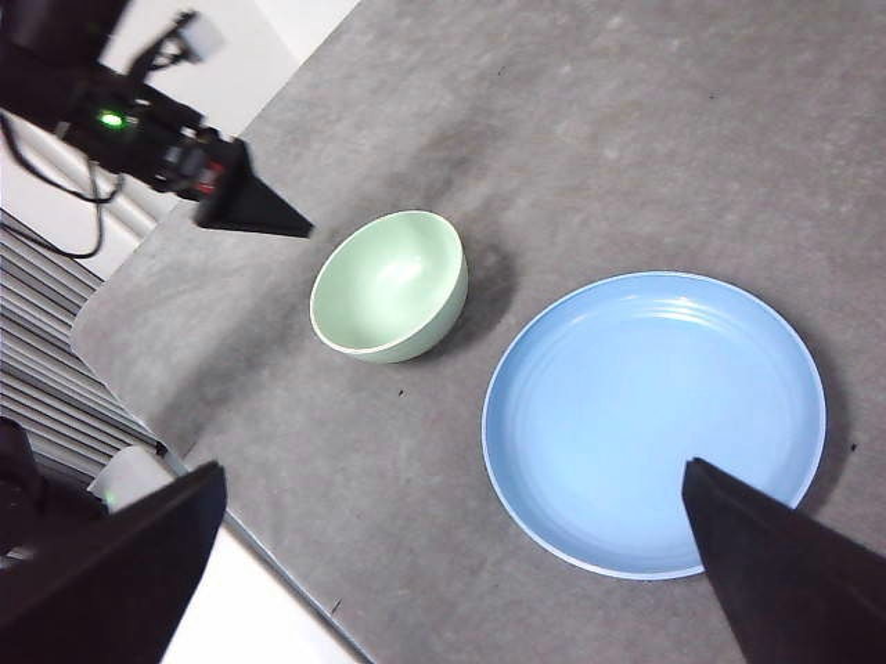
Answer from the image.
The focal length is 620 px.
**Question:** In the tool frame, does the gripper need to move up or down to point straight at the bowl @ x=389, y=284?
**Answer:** down

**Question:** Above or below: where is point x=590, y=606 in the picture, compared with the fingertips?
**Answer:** below

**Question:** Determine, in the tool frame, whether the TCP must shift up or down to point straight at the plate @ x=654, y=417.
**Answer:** down

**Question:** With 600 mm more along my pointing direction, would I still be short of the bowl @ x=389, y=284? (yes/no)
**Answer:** no

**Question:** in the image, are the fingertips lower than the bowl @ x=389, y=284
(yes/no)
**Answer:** yes

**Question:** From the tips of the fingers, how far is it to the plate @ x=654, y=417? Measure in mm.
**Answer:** 295 mm

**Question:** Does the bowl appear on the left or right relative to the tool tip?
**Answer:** left

